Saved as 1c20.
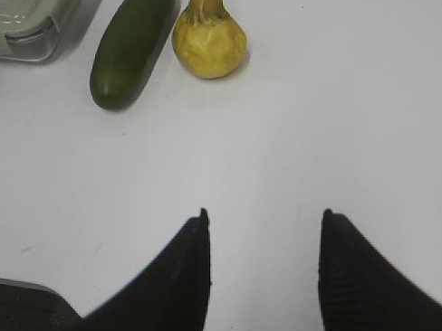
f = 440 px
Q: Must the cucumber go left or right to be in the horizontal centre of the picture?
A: Right
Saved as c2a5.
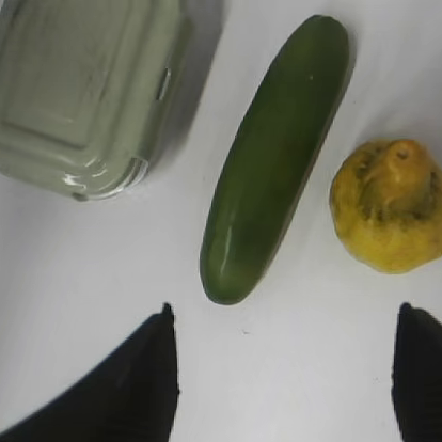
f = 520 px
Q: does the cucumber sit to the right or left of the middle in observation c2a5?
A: Right
